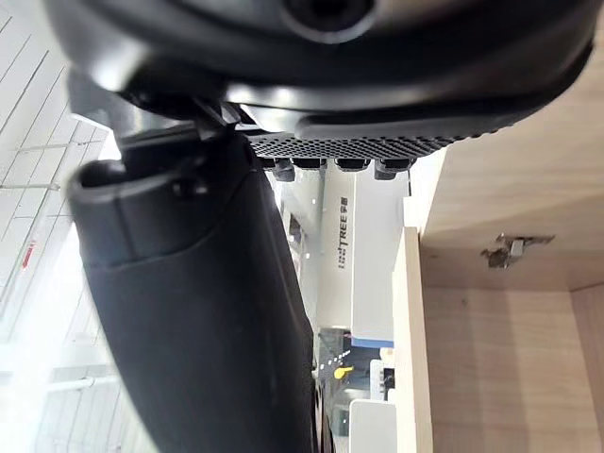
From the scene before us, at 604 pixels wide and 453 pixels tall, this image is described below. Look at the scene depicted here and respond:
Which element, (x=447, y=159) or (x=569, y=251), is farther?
(x=569, y=251)

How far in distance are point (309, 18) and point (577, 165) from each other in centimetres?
23.4

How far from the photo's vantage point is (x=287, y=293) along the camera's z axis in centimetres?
7.6

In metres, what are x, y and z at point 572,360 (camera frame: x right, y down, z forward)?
(0.430, 0.209, 0.454)

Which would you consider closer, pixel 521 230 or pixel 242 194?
pixel 242 194

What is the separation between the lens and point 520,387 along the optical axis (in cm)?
45.2

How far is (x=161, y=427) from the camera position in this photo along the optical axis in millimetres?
64

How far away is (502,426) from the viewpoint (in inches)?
17.20

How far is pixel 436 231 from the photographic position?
293mm

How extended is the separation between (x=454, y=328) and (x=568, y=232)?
0.27m

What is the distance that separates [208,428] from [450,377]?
0.51m

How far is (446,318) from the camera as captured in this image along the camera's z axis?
49.0cm

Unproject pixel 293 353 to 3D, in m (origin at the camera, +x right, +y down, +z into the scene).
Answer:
(-0.004, 0.033, 0.077)

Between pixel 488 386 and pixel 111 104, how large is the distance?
1.920 ft

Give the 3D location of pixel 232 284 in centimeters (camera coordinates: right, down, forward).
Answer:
(-1.6, 1.1, 6.0)

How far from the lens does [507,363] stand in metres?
0.46

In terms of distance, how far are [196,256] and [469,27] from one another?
2.33 inches

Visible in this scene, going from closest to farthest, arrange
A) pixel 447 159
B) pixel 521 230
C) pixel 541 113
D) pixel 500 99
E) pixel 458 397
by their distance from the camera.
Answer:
pixel 500 99, pixel 541 113, pixel 447 159, pixel 521 230, pixel 458 397

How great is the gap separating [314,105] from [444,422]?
1.801ft

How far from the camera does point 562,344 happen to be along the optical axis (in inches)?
18.27

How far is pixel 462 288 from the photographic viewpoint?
492mm

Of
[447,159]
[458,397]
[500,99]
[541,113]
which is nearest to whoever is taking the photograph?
[500,99]

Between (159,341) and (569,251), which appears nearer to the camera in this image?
(159,341)
